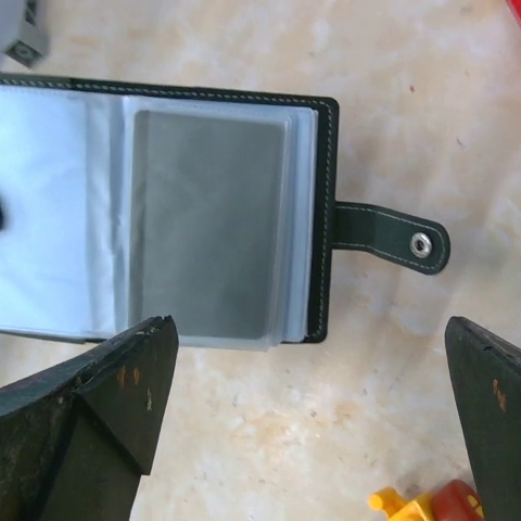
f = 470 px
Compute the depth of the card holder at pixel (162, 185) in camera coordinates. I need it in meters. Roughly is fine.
0.18m
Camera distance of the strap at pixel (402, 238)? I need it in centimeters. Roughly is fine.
18cm
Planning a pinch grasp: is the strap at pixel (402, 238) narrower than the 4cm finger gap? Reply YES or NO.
YES
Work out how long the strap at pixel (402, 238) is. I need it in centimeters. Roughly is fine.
5cm
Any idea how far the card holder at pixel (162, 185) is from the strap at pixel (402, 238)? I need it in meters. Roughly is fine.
0.09m
